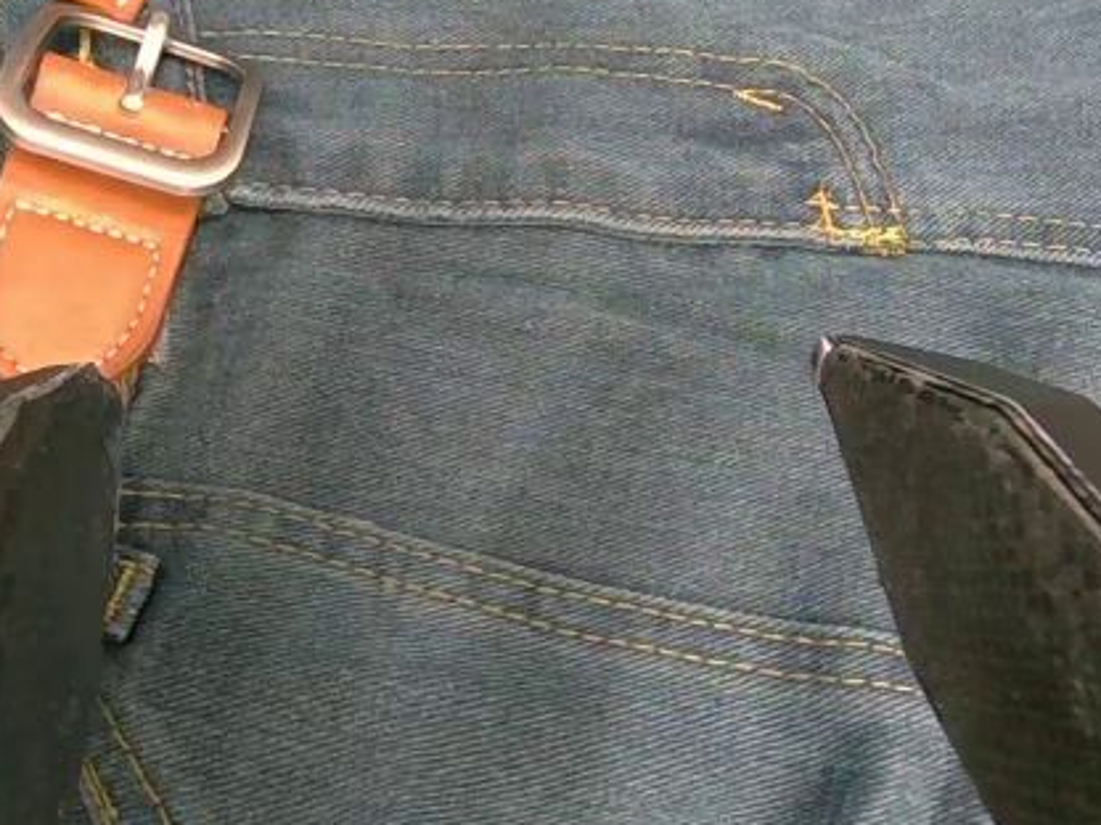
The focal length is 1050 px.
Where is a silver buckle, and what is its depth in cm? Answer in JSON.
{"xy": [181, 175], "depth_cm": 14.6}
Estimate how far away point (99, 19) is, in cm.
16.2
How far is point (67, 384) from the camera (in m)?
0.087
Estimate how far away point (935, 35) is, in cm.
19.5
